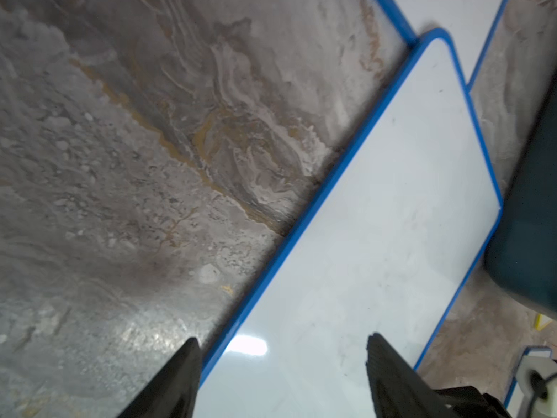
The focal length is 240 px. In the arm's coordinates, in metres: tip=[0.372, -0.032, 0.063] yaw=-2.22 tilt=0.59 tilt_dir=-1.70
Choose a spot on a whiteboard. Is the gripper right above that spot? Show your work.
Whiteboard: at (370, 267)
Spot straight below the gripper: (244, 292)
Offset right in the picture ≈ 0.100 m
Offset up in the picture ≈ -0.008 m (measured parallel to the ground, though from here the point appears above the landing spot)
Picture right, in the arm's axes = (cos(yaw), sin(yaw)) = (cos(-2.22), sin(-2.22)) = (-0.605, -0.797)
Picture up, in the arm's axes = (-sin(yaw), cos(yaw)) = (0.797, -0.605)
Move = offset right * picture right + offset up * picture up = 0.100 * (-0.605, -0.797) + (-0.008) * (0.797, -0.605) = (-0.067, -0.075) m
New position = tip + move = (0.372, -0.032) + (-0.067, -0.075) = (0.305, -0.107) m
Distance to move = sqrt((-0.067)^2 + (-0.075)^2) = 0.101 m
Lined up (within 0.02 m)? 0.101 >= 0.02, so no
